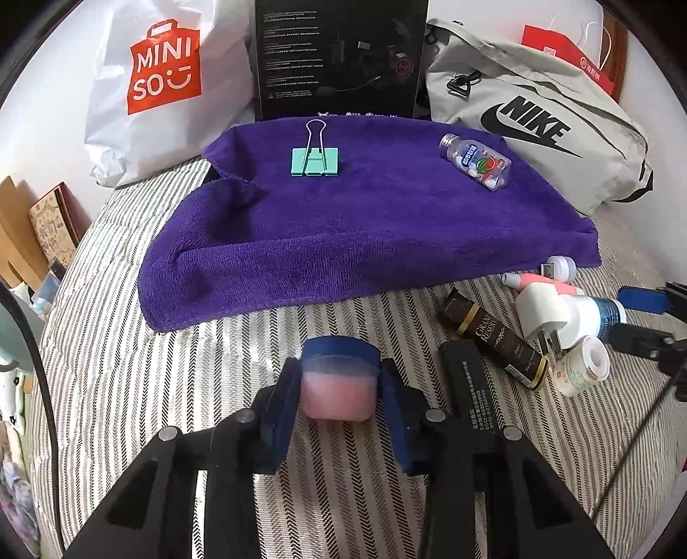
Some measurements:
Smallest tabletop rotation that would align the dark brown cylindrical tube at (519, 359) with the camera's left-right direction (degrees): 42
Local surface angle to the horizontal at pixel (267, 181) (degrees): 3
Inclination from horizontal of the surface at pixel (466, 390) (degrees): 8
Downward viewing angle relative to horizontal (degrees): 52
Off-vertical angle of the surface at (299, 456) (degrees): 90
